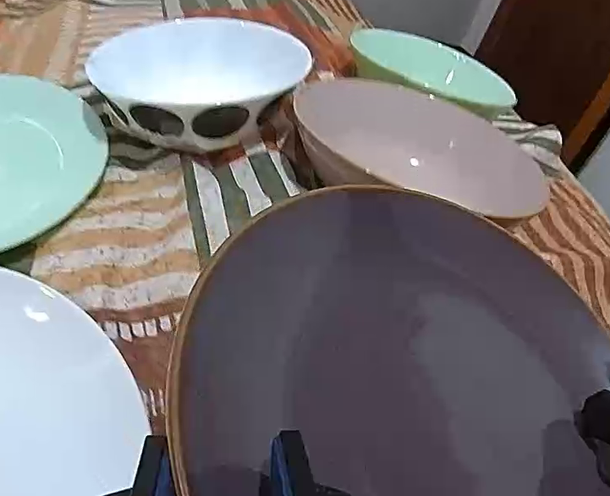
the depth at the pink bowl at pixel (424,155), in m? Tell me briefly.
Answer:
The pink bowl at pixel (424,155) has a depth from the camera of 0.342 m.
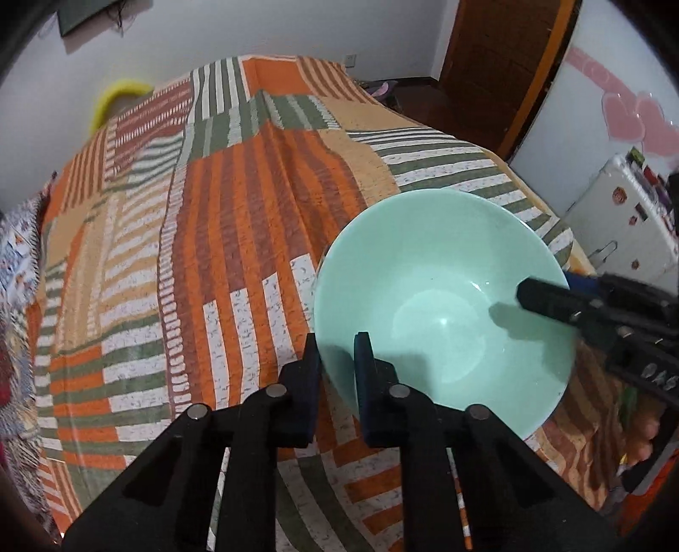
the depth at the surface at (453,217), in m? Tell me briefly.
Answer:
The surface at (453,217) has a depth from the camera of 0.149 m.
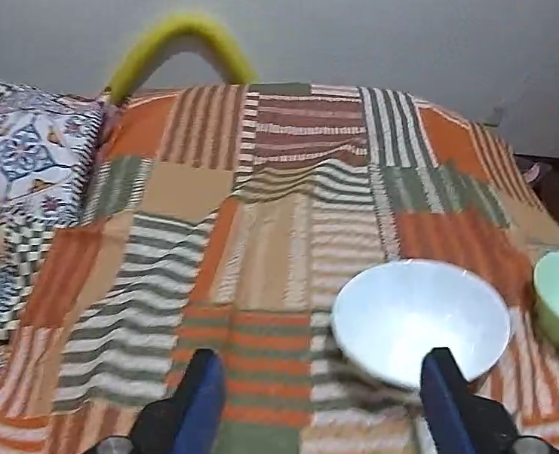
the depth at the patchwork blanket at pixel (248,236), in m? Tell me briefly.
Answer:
The patchwork blanket at pixel (248,236) has a depth from the camera of 0.513 m.
